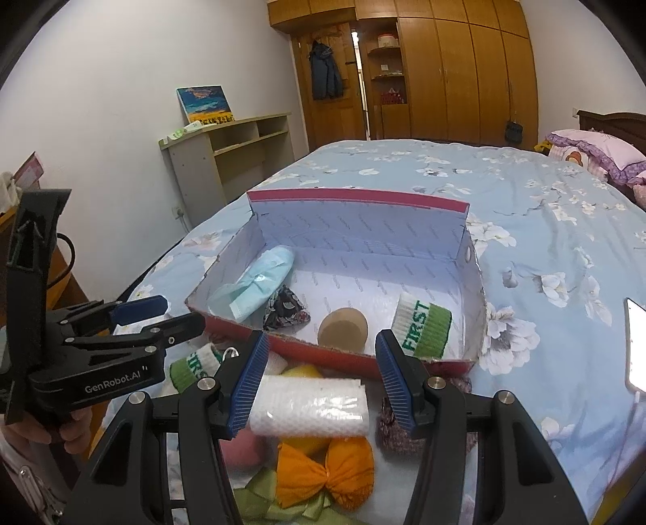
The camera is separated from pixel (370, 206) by 270 millimeters.
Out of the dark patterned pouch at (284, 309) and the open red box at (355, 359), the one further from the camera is the dark patterned pouch.
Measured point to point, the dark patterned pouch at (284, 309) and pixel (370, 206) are 145 millimeters apart.
